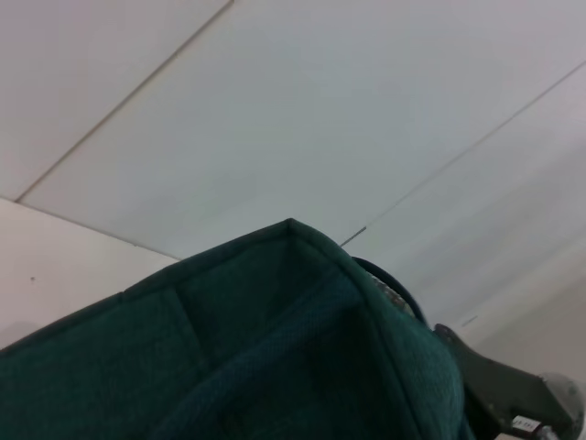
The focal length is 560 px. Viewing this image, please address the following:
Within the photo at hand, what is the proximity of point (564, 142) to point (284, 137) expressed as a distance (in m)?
0.45

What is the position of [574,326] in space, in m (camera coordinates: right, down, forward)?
(0.757, 0.276, 1.486)

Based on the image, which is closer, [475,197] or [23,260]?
[23,260]

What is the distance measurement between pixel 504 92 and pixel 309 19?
0.907 feet

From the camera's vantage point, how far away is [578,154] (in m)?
0.79

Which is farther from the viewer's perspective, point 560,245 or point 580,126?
point 560,245

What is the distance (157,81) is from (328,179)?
228 mm

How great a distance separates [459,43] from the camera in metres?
0.48

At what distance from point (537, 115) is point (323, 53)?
1.129 feet

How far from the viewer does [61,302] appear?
0.38 metres

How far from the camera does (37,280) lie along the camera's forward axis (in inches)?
14.76

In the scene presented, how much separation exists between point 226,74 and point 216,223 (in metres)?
0.17

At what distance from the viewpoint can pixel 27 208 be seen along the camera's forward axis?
16.13 inches

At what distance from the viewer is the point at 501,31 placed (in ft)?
1.62

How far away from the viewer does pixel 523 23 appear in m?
0.50

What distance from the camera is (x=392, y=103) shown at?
0.51m

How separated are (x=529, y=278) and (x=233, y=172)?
0.95 metres

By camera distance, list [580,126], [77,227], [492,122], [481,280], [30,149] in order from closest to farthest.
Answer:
[30,149], [77,227], [492,122], [580,126], [481,280]

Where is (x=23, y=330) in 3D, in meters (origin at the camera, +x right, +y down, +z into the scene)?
(-0.158, 0.065, 0.337)

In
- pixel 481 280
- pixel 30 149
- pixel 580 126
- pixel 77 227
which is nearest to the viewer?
pixel 30 149

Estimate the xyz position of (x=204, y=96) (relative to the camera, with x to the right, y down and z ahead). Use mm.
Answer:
(-59, -90, 402)

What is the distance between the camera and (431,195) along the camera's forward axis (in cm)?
68.7

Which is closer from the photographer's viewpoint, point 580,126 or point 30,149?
point 30,149
